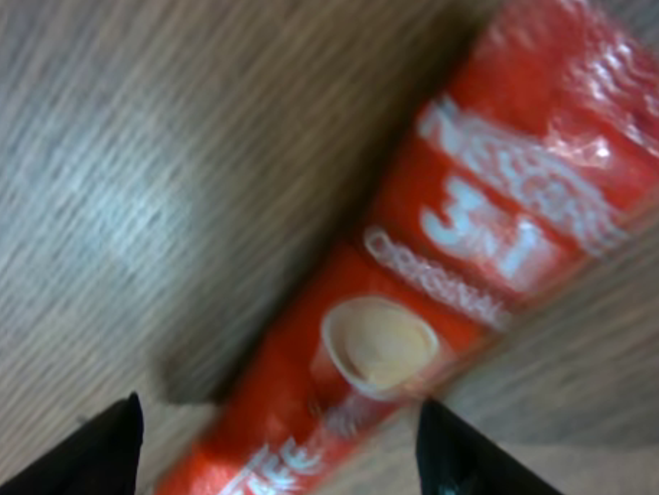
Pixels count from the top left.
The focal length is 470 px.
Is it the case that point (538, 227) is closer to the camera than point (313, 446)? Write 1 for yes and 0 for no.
1

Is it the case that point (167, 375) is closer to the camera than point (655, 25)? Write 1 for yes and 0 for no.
0

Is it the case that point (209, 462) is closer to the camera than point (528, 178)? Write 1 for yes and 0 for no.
0

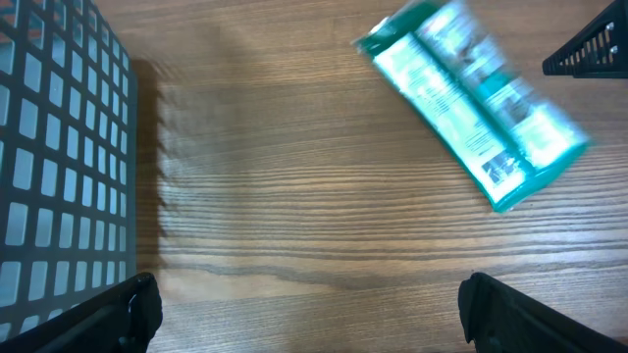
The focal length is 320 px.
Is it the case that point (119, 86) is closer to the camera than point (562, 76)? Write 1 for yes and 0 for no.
1

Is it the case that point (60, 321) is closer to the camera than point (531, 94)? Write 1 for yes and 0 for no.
1

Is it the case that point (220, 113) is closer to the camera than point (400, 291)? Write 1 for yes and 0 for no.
0

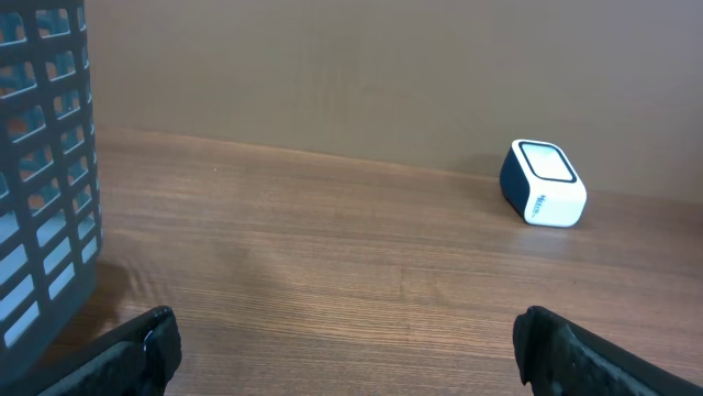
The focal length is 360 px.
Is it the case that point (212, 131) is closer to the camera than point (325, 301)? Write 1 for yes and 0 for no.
0

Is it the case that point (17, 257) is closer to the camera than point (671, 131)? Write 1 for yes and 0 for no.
1

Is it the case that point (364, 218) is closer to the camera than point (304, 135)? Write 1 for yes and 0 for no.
1

